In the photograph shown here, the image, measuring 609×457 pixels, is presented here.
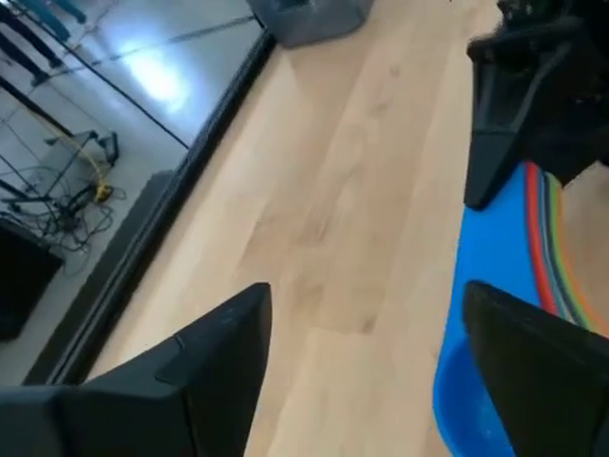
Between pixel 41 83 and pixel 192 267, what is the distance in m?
4.296

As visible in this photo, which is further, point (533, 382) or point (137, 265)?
point (137, 265)

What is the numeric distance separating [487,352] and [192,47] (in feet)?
11.401

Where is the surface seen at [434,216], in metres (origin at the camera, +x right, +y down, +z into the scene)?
(0.095, -0.009, 0.294)

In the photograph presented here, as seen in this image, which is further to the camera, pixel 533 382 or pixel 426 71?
pixel 426 71

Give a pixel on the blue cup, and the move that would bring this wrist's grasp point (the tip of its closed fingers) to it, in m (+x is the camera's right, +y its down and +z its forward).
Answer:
(470, 396), offset (0.047, 0.045, 0.046)

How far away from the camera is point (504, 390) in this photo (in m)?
0.084

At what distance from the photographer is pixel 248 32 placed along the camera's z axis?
9.300 feet

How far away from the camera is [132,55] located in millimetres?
3701

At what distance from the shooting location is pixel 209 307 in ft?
1.158

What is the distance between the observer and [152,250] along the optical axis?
43.0 centimetres

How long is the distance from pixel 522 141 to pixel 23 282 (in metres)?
2.484

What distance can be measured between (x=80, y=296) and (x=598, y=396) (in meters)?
2.241

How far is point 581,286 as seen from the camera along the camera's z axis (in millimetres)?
220

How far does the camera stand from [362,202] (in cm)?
33.6

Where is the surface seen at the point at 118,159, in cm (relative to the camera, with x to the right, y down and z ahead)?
(-116.0, -43.3, 266.0)

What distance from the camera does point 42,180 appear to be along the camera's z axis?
9.173 feet

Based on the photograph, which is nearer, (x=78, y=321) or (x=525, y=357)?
(x=525, y=357)
